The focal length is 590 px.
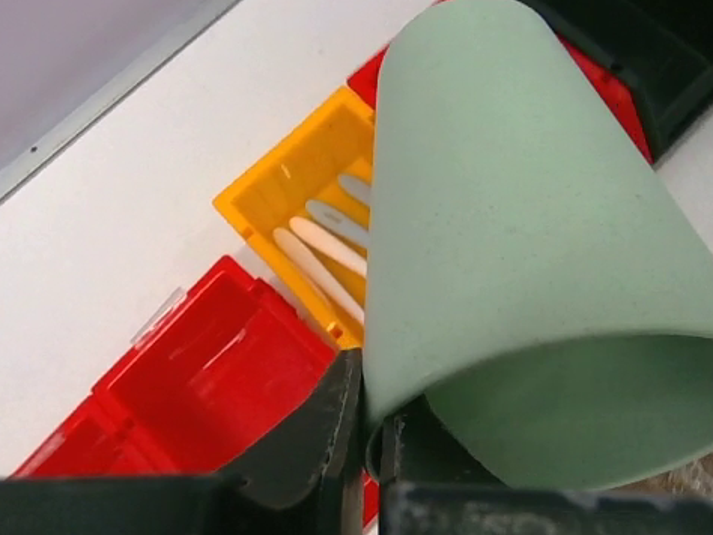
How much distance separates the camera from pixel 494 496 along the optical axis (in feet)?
0.10

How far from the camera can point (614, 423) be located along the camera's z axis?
0.484ft

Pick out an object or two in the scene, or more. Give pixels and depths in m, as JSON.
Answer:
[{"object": "green cup", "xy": [522, 236], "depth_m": 0.107}, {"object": "yellow bin", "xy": [297, 184], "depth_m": 0.436}]

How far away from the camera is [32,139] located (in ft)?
1.80

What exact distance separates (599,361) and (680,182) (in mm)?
333

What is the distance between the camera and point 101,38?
0.53m

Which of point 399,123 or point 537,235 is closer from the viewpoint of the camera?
point 537,235

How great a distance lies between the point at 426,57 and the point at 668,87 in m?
0.36

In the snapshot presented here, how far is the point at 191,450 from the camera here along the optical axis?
1.270ft

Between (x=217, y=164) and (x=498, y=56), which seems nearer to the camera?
(x=498, y=56)

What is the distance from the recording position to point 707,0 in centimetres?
41.2

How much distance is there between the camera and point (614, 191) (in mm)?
113

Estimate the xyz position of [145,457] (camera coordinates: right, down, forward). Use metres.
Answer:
(-0.126, 0.114, 0.355)

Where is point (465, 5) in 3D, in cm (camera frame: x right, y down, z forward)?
(3.4, -8.0, 18.4)

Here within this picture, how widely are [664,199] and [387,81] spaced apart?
0.322ft

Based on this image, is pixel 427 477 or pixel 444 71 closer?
pixel 427 477

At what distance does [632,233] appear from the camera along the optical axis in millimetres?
104

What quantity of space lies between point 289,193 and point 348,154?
0.179 feet
